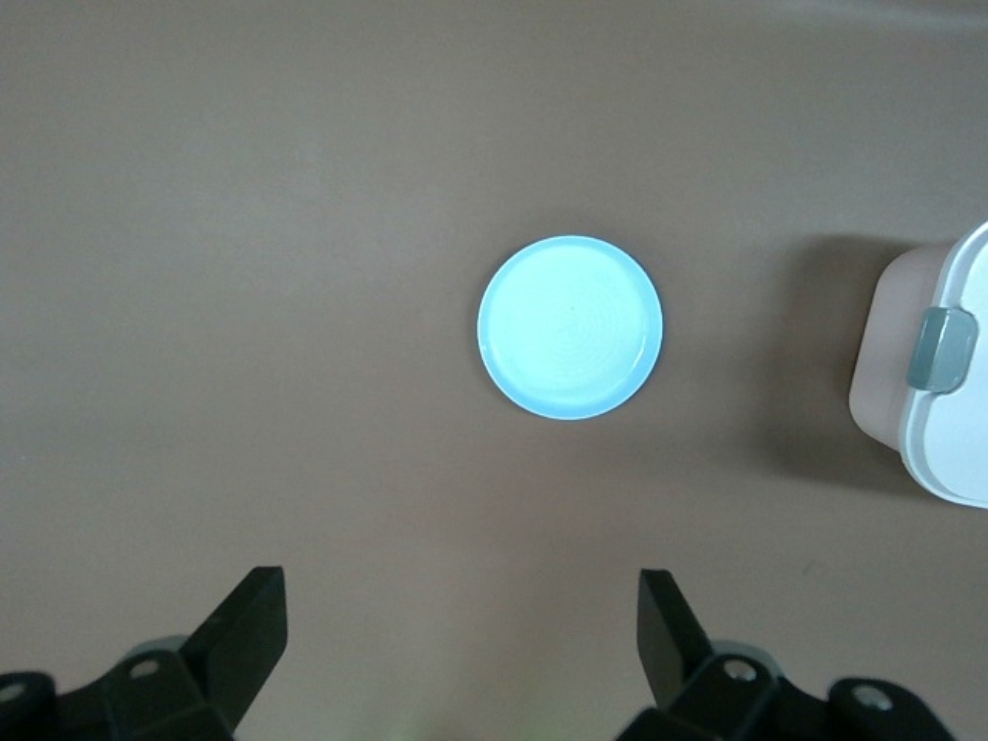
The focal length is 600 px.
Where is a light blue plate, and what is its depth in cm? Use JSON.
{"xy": [571, 309], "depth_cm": 61.6}
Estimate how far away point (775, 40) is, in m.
0.57
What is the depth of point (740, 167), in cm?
59.1
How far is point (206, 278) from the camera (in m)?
0.63
